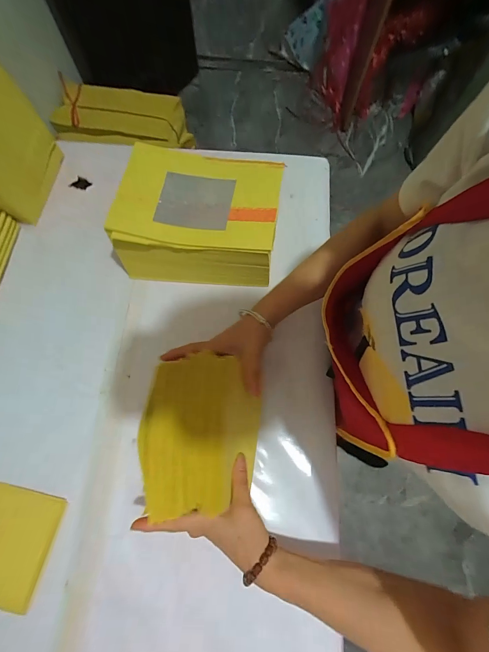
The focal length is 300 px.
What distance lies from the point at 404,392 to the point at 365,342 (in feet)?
0.179

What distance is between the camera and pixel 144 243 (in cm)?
41.1

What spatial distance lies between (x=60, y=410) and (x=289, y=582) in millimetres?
376

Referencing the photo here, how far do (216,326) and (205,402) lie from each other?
16.5 cm

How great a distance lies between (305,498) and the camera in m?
0.410

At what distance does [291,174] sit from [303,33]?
196.9cm

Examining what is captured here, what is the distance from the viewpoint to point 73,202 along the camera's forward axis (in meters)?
0.548

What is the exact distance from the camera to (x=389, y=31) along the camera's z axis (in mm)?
1483

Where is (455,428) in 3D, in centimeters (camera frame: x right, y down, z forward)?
(12.7, 6.2, 17.9)

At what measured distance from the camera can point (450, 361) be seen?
18.4cm

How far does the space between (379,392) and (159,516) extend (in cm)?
23.4

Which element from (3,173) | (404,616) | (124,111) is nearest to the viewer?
(404,616)

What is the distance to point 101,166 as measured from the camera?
578 millimetres

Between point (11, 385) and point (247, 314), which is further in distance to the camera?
point (11, 385)

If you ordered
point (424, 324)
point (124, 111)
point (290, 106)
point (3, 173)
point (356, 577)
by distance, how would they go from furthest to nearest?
point (290, 106)
point (124, 111)
point (3, 173)
point (356, 577)
point (424, 324)

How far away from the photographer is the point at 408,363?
20.1 cm

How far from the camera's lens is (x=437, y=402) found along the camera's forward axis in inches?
7.39

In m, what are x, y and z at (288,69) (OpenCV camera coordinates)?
(0.305, -1.787, 2.069)

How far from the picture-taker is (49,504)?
381mm

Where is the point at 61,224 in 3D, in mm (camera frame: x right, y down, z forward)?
(-337, -186, 546)

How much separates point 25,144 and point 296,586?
75.8 cm

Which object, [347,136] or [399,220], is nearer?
[399,220]

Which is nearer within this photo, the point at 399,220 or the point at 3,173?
the point at 399,220
